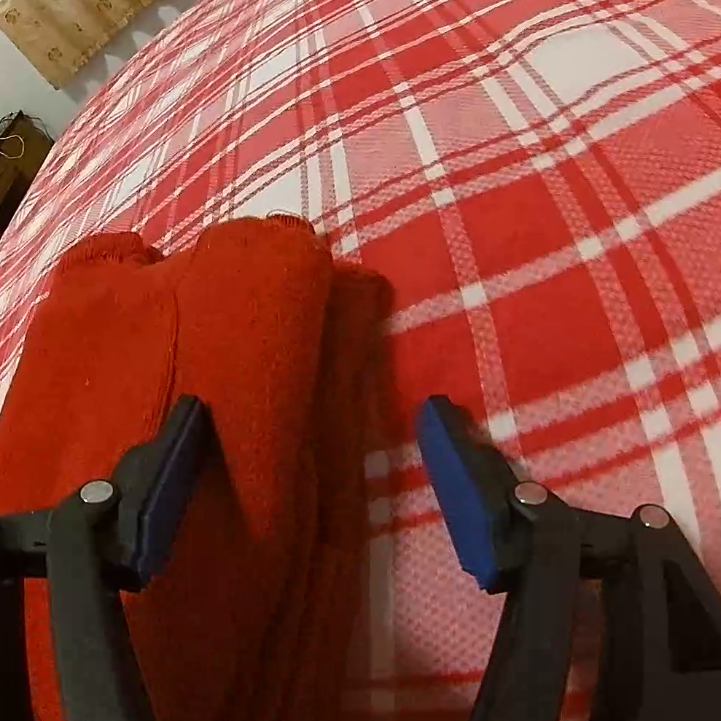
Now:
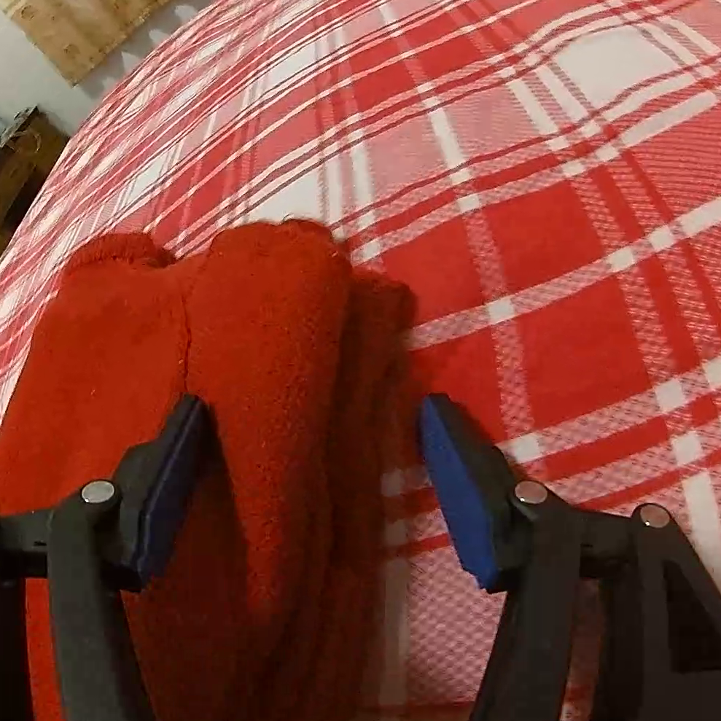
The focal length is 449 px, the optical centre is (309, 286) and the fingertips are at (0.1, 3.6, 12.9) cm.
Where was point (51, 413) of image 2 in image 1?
[45, 410]
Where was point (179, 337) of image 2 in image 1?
[169, 334]
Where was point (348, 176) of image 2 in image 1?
[328, 174]
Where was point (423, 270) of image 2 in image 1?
[399, 260]
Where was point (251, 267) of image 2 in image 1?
[237, 264]
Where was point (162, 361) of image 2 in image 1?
[153, 358]
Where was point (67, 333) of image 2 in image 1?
[59, 331]
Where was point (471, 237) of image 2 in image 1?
[445, 229]
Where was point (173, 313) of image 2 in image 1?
[163, 310]
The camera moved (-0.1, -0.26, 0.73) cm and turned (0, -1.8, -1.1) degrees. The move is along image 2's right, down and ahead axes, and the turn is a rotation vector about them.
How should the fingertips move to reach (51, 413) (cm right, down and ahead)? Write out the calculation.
Same point in image 1: (45, 410)
Lens distortion: too large to triangulate
Estimated depth ≈ 15.0 cm
Right of the camera ≈ -10.1 cm
Down from the camera ≈ 5.0 cm
Offset = (right, down, depth) - fingertips = (-10.1, 5.0, 15.0) - (0.1, 3.6, 12.9) = (-10.2, 1.4, 2.1) cm
Between the fingers? no
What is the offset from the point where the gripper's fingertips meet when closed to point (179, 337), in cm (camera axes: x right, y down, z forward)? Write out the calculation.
Same point in image 1: (169, 334)
Lens distortion: small
Corrected for the turn = (169, 334) rotated by (0, 1.8, 1.1) degrees = (183, 331)
Disparity in y = 331 - 337 = -6 px, too small to triangulate
Estimated depth ≈ 13.8 cm
Right of the camera = (x - centre x) × depth / focal length = (179 - 309) × 13.8 / 449 = -4.0 cm
Down from the camera = (y - centre y) × depth / focal length = (337 - 286) × 13.8 / 449 = 1.6 cm
Offset = (right, down, depth) - fingertips = (-4.0, 1.6, 13.8) - (0.1, 3.6, 12.9) = (-4.1, -2.0, 0.9) cm
Between the fingers? maybe
